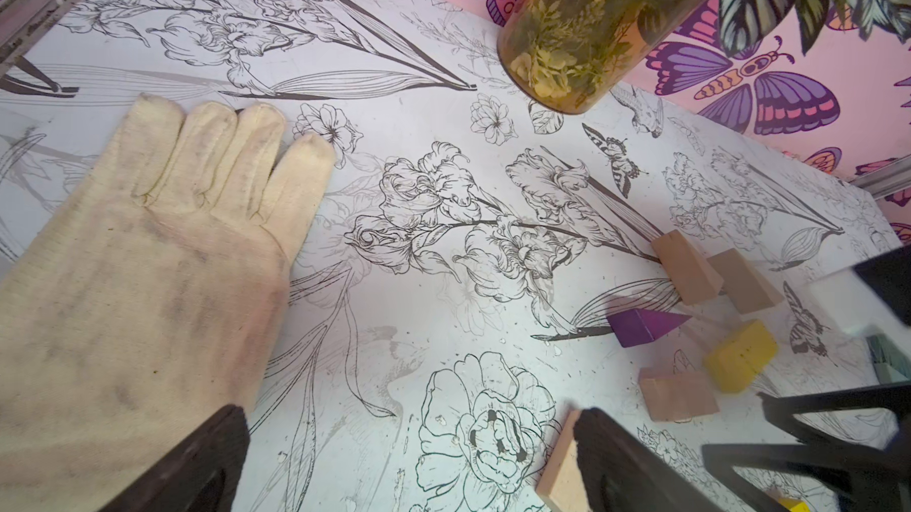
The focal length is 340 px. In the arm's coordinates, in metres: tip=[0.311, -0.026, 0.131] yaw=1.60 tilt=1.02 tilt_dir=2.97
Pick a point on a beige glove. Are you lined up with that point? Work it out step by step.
Beige glove: pixel (123, 333)
Spot straight below the gripper: (345, 435)
Error right in the image ≈ -0.121 m
Error up in the image ≈ 0.043 m
Image right, in the arm's axes = (cos(yaw), sin(yaw)) = (cos(1.60), sin(1.60)) = (-0.029, 1.000)
Image up, in the arm's axes = (-sin(yaw), cos(yaw)) = (-1.000, -0.029)
Move = error right × image right + error up × image up = -0.121 × (-0.029, 1.000) + 0.043 × (-1.000, -0.029) = (-0.039, -0.122) m
New position = tip + move = (0.311, -0.026) + (-0.039, -0.122) = (0.272, -0.148) m
Distance to move = √((-0.039)² + (-0.122)²) = 0.128 m
Lined up (within 0.02 m)? 0.128 ≥ 0.02, so no
